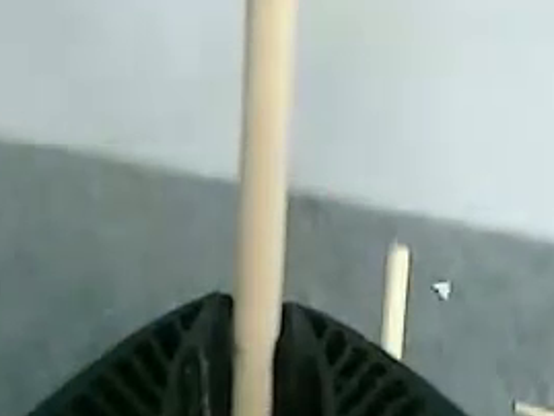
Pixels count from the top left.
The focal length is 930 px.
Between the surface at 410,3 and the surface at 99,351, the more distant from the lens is the surface at 99,351.
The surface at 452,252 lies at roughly 523mm from the camera.
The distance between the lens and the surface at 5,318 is 534mm.
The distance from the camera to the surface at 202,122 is 560mm.
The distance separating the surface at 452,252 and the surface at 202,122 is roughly 167mm.
